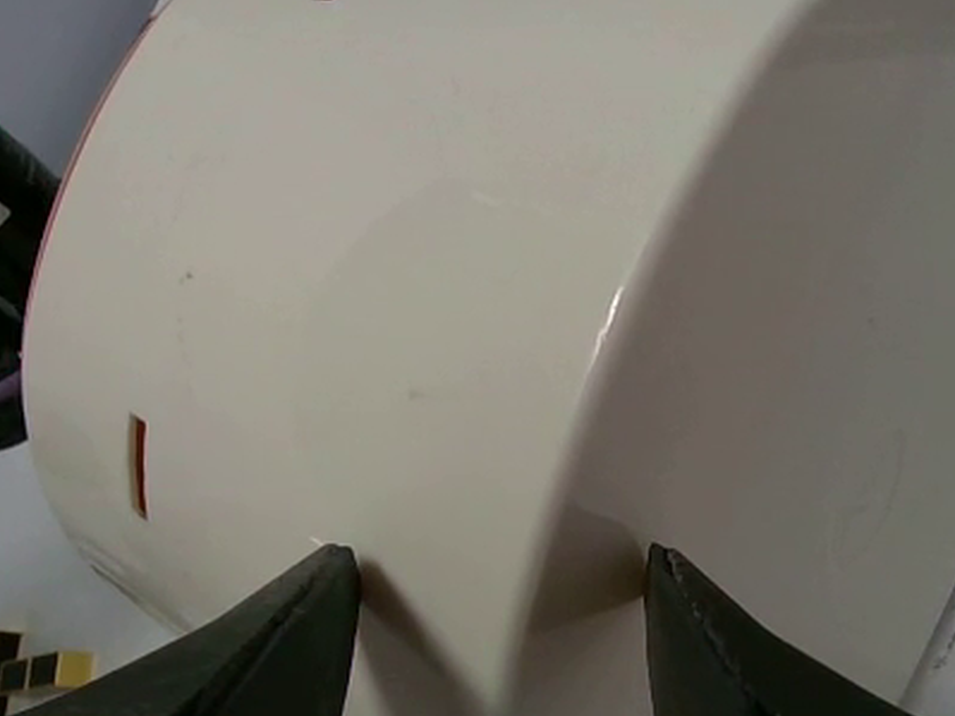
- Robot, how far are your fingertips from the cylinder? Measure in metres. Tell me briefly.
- 0.049 m in a straight line.
